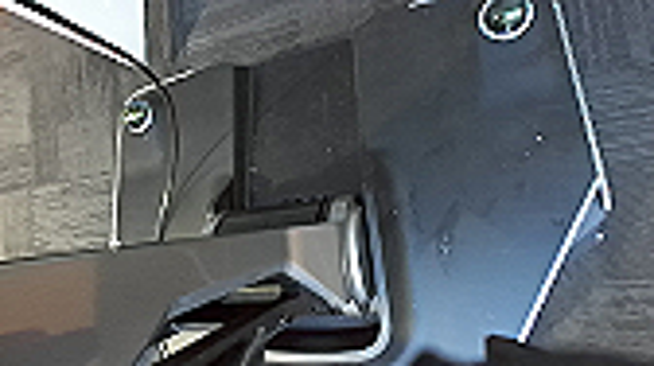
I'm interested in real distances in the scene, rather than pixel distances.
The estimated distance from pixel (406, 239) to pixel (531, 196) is 13.6 centimeters.
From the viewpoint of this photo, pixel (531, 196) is 35.5 centimeters away.
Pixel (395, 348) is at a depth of 37.2 centimeters.
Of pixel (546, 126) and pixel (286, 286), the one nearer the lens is pixel (286, 286).
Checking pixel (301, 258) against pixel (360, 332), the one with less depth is pixel (301, 258).
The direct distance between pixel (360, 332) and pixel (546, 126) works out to 31.3 centimeters.
